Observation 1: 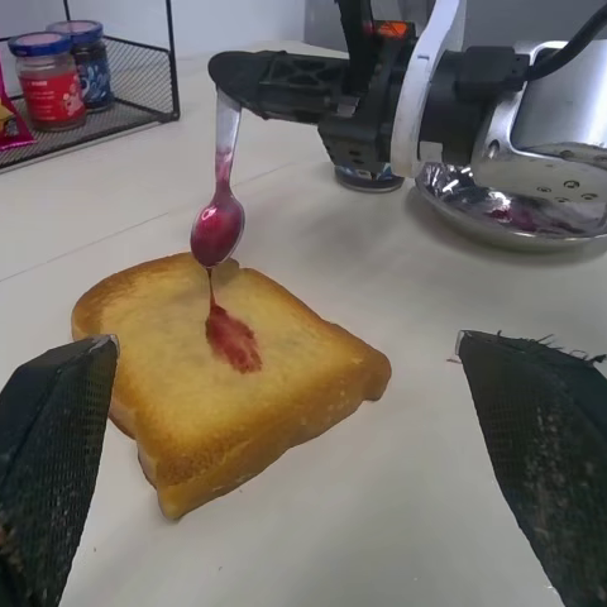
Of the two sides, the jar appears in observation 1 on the left.
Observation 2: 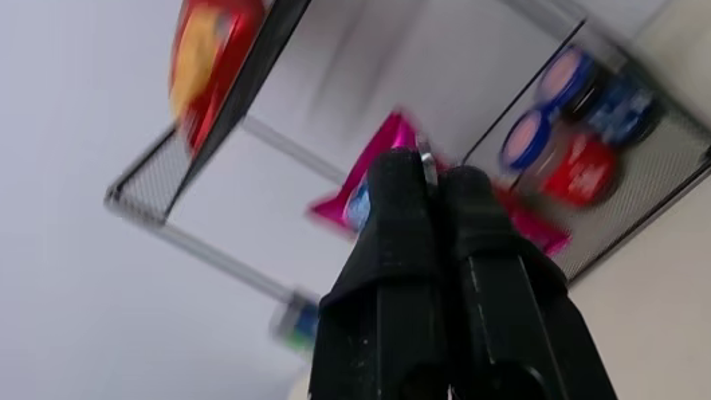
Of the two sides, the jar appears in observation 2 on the right.
